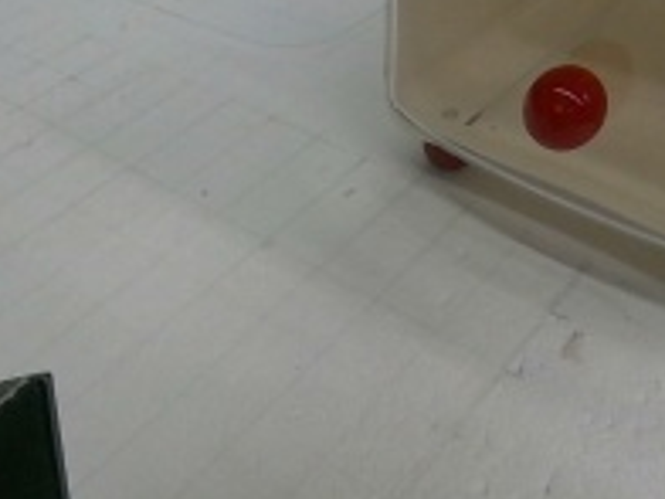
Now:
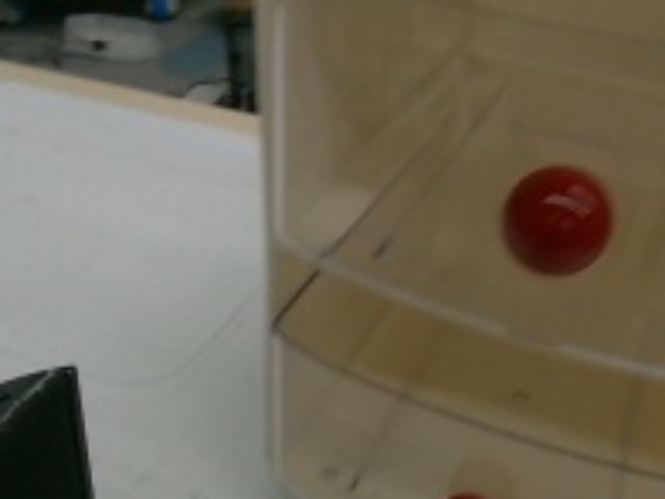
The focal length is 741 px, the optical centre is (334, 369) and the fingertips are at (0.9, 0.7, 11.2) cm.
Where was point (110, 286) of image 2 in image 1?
out of view
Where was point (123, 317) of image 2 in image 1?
out of view
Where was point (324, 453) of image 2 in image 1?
[446, 96]
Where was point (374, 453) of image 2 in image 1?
[498, 100]
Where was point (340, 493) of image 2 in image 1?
[456, 126]
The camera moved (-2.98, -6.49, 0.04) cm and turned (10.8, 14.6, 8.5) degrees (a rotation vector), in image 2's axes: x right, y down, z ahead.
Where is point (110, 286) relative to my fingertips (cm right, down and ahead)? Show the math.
In image 1: out of view, so can't triangulate
Estimated depth ≈ 32.4 cm
Right of the camera = (x − centre x) × depth ÷ focal length = (110 − 334) × 32.4 ÷ 741 = -9.8 cm
Down from the camera = (y − centre y) × depth ÷ focal length = (286 − 369) × 32.4 ÷ 741 = -3.6 cm
From the fingertips = (right, down, depth) − fingertips = (-9.8, -3.6, 32.4) − (0.9, 0.7, 11.2) = (-10.7, -4.3, 21.2) cm
Between the fingers? no
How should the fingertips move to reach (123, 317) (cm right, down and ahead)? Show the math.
In image 1: out of view, so can't triangulate
Estimated depth ≈ 31.0 cm
Right of the camera = (x − centre x) × depth ÷ focal length = (123 − 334) × 31.0 ÷ 741 = -8.8 cm
Down from the camera = (y − centre y) × depth ÷ focal length = (317 − 369) × 31.0 ÷ 741 = -2.2 cm
From the fingertips = (right, down, depth) − fingertips = (-8.8, -2.2, 31.0) − (0.9, 0.7, 11.2) = (-9.7, -2.9, 19.8) cm
Between the fingers? no
